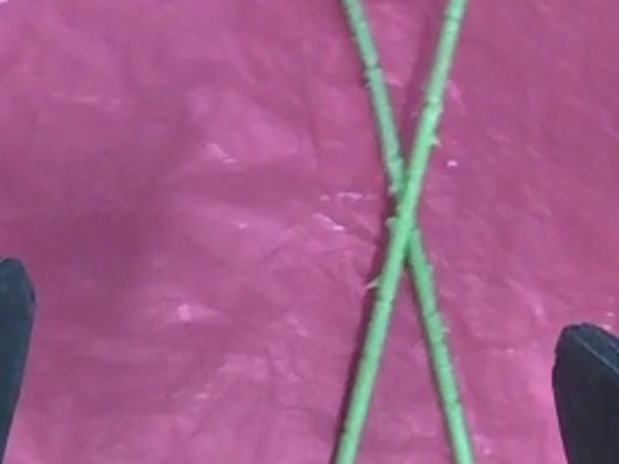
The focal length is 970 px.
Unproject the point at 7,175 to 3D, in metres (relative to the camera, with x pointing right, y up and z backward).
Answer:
(-0.079, 0.015, -0.250)

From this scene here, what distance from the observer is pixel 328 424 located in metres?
0.281

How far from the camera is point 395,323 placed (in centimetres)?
29.0

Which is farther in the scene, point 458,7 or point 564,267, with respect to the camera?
point 564,267

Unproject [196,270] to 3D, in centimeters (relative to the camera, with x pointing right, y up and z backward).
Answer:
(-3.2, -1.0, -26.9)

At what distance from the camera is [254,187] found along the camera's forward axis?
10.85 inches

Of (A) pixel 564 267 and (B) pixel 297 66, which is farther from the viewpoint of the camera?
(A) pixel 564 267

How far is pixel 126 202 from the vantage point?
0.262m

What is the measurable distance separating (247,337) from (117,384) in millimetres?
38

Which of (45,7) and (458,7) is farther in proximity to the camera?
(458,7)

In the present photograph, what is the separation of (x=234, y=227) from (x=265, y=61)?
1.91 inches

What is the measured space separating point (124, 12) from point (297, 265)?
0.086 m

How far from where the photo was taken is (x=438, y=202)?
0.973 ft

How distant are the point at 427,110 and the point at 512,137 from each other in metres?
0.036

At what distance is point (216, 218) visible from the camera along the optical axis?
0.271 m

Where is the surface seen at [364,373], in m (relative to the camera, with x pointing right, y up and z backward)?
(0.016, -0.041, -0.282)

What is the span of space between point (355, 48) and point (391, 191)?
1.73 inches

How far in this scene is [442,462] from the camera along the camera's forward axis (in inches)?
11.55

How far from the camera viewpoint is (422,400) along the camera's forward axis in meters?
0.292

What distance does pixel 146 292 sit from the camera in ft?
0.865

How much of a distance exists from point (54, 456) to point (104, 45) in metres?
0.110

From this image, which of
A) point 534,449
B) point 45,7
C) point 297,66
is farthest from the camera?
point 534,449

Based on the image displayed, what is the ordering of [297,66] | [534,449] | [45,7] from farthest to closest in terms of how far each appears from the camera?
[534,449], [297,66], [45,7]
